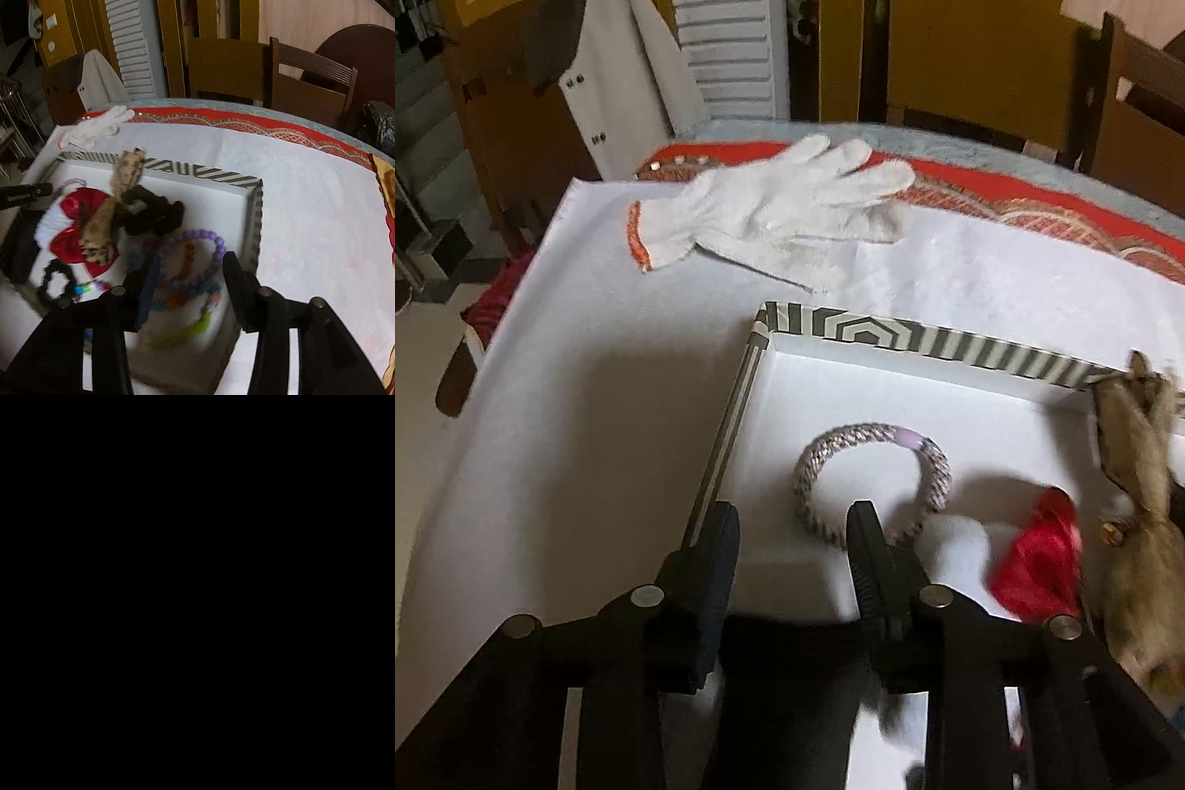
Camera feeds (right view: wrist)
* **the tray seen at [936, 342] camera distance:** 0.17 metres
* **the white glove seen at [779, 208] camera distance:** 0.25 metres
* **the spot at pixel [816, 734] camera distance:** 0.10 metres
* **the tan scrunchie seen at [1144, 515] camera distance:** 0.12 metres
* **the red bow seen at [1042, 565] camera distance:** 0.12 metres
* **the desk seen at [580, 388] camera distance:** 0.20 metres
